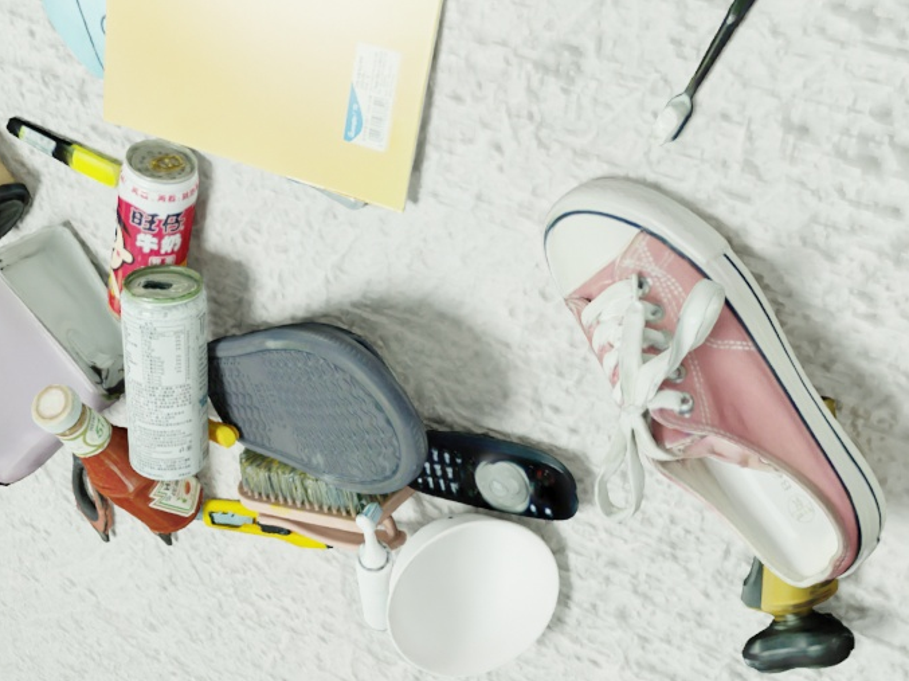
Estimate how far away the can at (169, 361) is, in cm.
86.2
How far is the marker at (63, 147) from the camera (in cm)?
91.2
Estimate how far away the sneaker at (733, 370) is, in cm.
61.5
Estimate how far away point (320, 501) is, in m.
0.855
